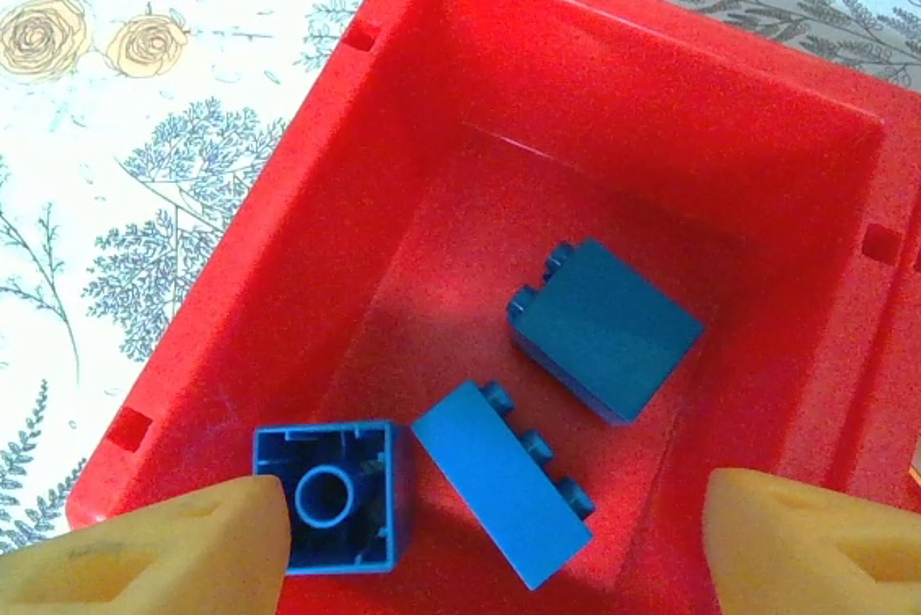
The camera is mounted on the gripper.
jaw tip to the tray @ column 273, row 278 distance ... 7 centimeters
